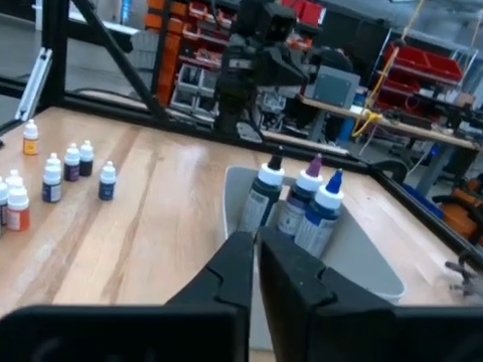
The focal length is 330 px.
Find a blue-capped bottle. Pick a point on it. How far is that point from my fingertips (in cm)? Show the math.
Where the fingertips would meet: pixel (254, 238), depth ≈ 10.9 cm
Blue-capped bottle: pixel (314, 231), depth ≈ 35.0 cm
Forward = object depth - fingertip depth = 35.0 - 10.9 = 24.1 cm
Right of the fingertips ≈ 8.8 cm
Down from the fingertips ≈ 3.4 cm
Straight-line distance = √(forward² + right² + down²) = √(24.1² + 8.8² + 3.4²) = 25.9 cm
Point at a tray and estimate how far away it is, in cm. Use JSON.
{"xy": [352, 251], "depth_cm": 32.9}
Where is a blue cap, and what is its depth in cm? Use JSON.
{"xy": [334, 184], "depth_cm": 33.8}
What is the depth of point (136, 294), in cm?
28.4
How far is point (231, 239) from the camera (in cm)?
9.2
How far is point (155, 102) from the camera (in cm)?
67.1
